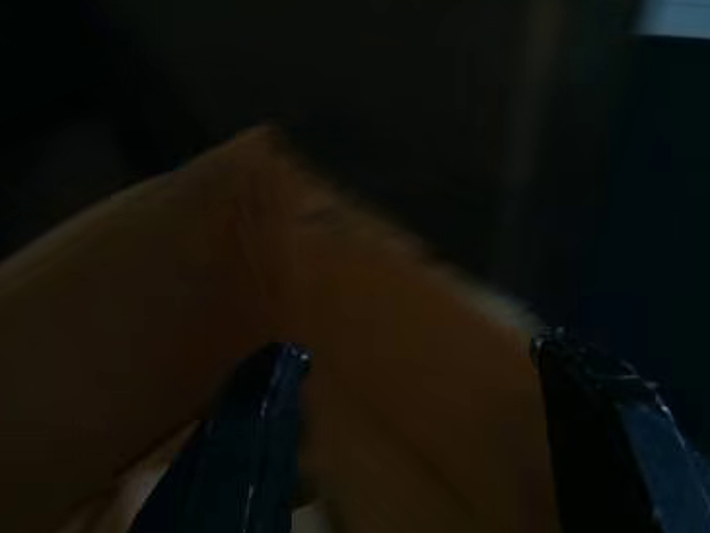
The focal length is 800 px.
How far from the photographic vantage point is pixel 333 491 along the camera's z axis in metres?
0.431

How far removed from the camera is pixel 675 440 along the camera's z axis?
79mm

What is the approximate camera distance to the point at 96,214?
0.337 meters

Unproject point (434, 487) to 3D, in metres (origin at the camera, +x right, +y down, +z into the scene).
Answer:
(0.043, 0.120, 0.434)

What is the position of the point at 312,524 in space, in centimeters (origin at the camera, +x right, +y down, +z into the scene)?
(-2.2, 13.1, 40.7)

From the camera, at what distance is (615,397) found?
85 millimetres

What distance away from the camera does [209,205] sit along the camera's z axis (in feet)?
1.189

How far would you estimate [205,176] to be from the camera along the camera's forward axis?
0.355 m

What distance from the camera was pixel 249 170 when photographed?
14.50 inches

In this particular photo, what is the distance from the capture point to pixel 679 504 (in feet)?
0.235

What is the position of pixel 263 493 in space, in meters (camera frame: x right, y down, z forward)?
(-0.009, 0.022, 0.077)

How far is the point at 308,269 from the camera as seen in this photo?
41.9cm
